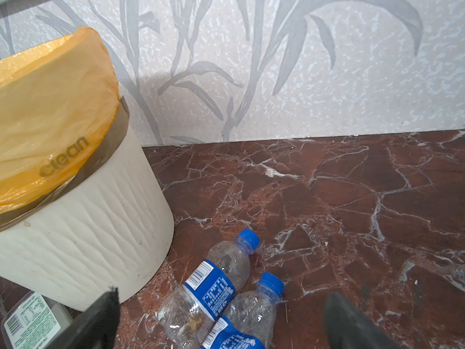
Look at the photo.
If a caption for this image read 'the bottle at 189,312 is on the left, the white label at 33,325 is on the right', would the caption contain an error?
yes
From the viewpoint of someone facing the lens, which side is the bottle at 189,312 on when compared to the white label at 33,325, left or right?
left
